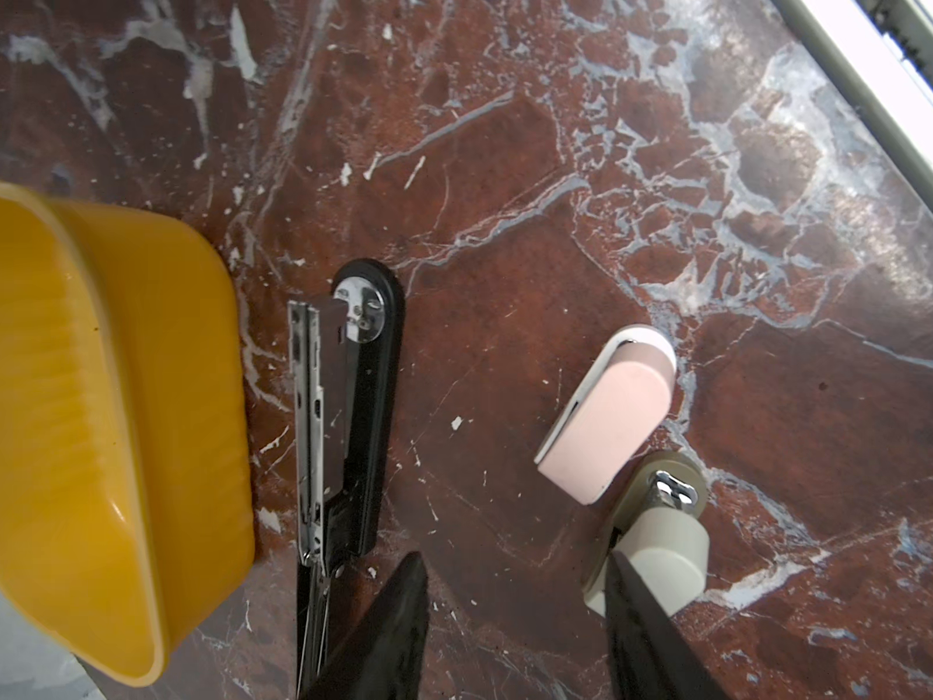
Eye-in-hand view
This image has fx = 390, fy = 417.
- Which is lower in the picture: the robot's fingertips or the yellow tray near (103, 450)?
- The robot's fingertips.
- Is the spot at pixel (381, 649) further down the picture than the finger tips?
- Yes.
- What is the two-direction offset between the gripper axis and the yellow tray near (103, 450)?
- Left 29.3 centimetres, down 9.9 centimetres.
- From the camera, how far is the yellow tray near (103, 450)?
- 28.1 centimetres.
